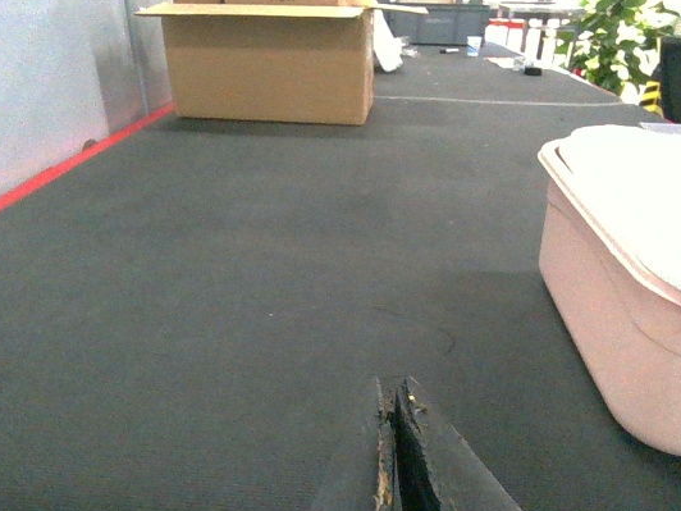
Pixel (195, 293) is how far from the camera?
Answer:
55.4cm
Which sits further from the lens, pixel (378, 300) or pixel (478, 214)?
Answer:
pixel (478, 214)
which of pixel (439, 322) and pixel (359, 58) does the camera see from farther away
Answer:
pixel (359, 58)
